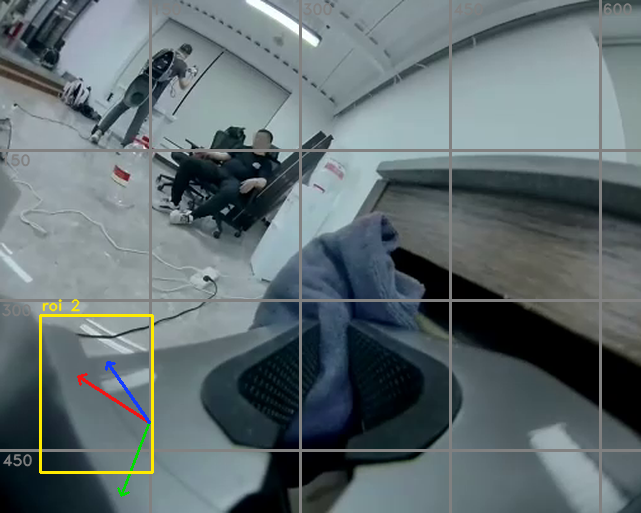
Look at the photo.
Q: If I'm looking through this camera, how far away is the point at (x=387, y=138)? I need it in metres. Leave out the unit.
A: 1.25
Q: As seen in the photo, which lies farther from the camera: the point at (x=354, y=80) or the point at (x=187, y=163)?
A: point at (x=354, y=80)
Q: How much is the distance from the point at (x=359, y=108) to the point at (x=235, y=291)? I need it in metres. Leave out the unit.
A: 2.78
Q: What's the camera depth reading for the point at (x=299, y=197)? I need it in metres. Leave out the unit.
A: 1.39
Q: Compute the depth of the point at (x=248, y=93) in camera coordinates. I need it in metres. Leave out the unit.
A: 2.52
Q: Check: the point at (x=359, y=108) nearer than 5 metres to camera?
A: Yes.
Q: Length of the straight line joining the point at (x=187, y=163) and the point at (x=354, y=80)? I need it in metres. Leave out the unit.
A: 2.61
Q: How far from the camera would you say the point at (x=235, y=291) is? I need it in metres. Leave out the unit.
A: 1.16
